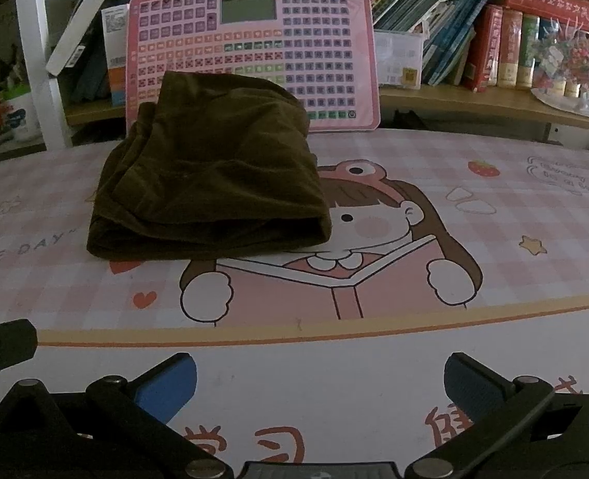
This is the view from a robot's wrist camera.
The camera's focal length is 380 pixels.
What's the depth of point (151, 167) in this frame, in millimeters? 279 mm.
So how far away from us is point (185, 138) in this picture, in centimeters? 31.4 cm.
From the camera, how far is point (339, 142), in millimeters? 433 mm.
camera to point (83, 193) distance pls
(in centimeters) 36.3 cm.
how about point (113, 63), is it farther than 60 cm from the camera No.
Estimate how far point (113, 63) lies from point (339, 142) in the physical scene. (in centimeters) 32.5 cm.
